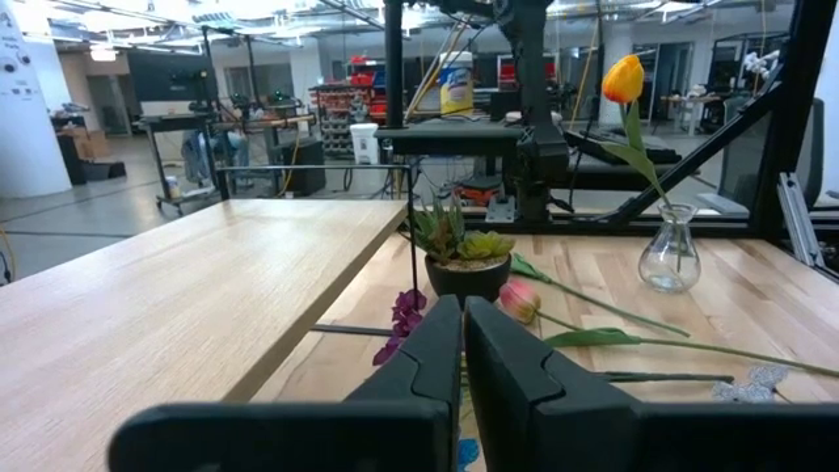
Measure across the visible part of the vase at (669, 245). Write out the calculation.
Real span ≈ 10.8 cm
Edge pixels: (669, 206), (669, 293)
Span in the image = 293 - 206 = 87 px
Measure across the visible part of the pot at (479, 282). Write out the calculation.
Real span ≈ 9.0 cm
Edge pixels: (430, 281), (506, 281)
Span in the image = 506 - 430 = 76 px
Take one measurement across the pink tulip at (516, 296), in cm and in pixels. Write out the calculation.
Real span ≈ 4.7 cm
Edge pixels: (503, 287), (536, 312)
Span in the image = √((536 - 503)² + (312 - 287)²) = 41 px
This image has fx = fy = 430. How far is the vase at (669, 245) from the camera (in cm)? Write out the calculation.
Distance from the camera = focal length · real span / span in the image = 430 · 10.8 / 87 = 53.4 cm
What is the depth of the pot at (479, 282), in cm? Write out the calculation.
Distance from the camera = focal length · real span / span in the image = 430 · 9.0 / 76 = 50.9 cm
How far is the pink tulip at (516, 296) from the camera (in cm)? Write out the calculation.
Distance from the camera = focal length · real span / span in the image = 430 · 4.7 / 41 = 49.3 cm
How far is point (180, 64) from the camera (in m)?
3.40
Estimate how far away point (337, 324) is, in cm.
48.7
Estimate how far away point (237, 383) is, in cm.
15.2
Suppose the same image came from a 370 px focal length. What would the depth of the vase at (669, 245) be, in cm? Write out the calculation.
Distance from the camera = focal length · real span / span in the image = 370 · 10.8 / 87 = 45.9 cm
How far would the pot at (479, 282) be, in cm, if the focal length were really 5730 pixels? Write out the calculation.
Distance from the camera = focal length · real span / span in the image = 5730 · 9.0 / 76 = 678.6 cm
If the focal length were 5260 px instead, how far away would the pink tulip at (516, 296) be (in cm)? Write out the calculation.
Distance from the camera = focal length · real span / span in the image = 5260 · 4.7 / 41 = 603.0 cm
